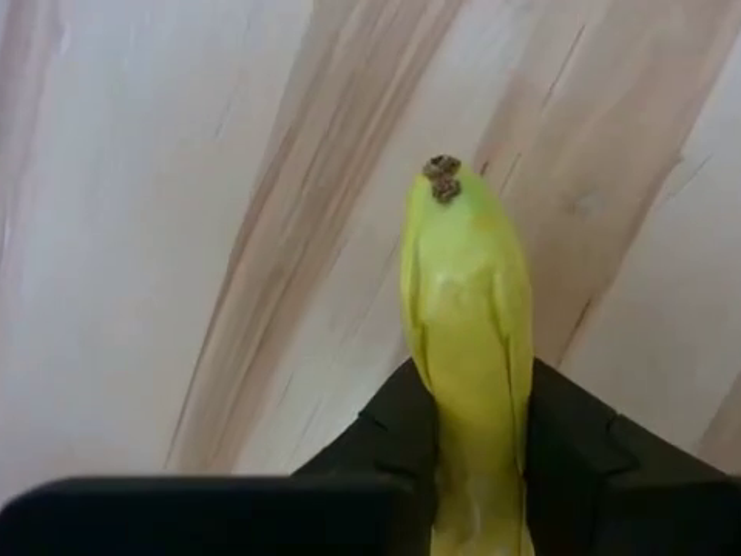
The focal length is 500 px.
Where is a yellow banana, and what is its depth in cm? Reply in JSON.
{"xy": [463, 267], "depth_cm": 7.7}
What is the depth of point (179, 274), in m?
0.12
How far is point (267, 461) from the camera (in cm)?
13.1
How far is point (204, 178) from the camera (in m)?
0.11
